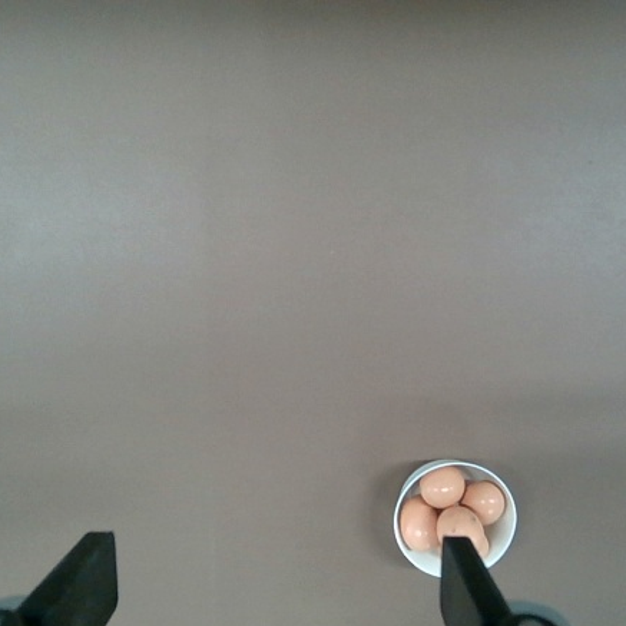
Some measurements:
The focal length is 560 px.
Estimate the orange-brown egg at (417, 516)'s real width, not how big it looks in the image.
Something like 3.4 cm.
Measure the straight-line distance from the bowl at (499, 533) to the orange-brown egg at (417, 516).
Approximately 8.6 cm.
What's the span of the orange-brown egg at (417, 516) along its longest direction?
Estimated 4.9 cm.
